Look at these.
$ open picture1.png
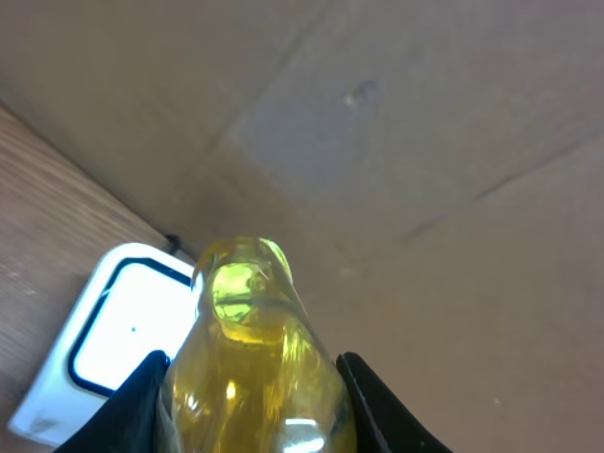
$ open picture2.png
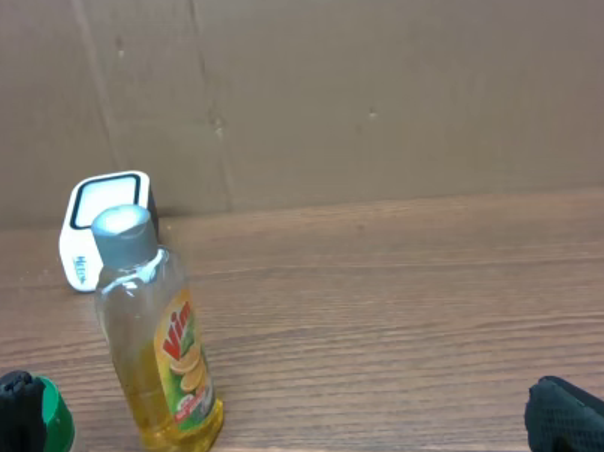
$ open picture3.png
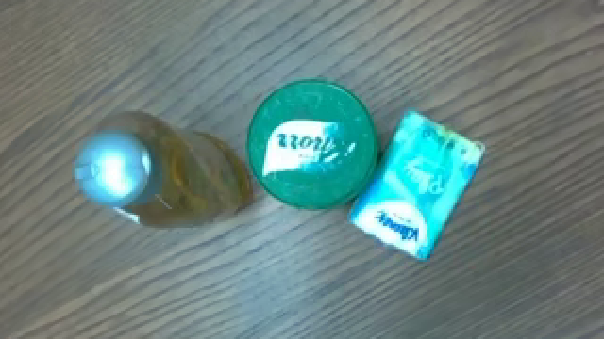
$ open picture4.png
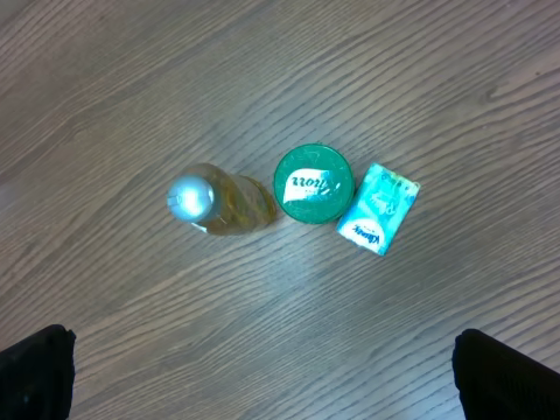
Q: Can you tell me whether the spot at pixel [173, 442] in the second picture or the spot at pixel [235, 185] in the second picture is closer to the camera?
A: The spot at pixel [173, 442] in the second picture
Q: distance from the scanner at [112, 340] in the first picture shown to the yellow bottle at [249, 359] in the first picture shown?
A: 192 mm
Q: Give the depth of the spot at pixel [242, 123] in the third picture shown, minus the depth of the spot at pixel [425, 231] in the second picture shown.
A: -143 mm
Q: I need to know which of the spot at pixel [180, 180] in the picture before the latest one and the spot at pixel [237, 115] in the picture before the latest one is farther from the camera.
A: The spot at pixel [237, 115] in the picture before the latest one
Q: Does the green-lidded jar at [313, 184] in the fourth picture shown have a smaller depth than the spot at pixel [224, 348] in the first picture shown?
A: Nope
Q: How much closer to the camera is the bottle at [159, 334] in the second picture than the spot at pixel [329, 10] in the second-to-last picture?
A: 126 mm
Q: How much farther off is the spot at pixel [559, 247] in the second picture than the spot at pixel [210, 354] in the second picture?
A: 81 mm
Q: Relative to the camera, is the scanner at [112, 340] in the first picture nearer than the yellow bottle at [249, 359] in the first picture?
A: Nope
